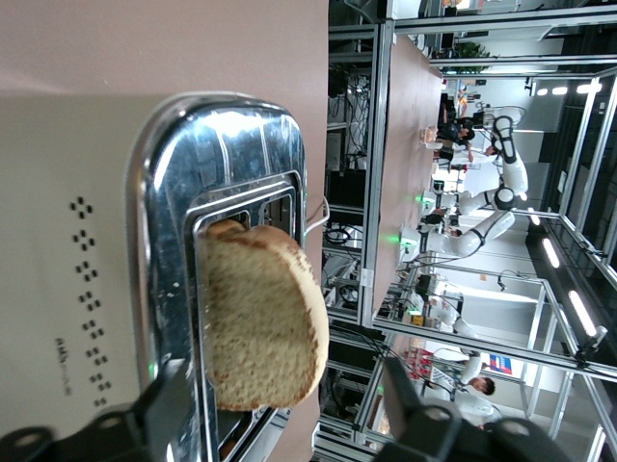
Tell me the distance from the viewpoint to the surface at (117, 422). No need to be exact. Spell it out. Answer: One hundred six millimetres.
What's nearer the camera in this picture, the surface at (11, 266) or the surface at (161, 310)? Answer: The surface at (161, 310).
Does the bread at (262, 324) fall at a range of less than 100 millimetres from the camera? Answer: No.
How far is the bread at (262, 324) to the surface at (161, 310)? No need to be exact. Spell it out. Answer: Fifty-two millimetres.
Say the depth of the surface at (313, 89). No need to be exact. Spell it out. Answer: Six hundred ninety-nine millimetres.
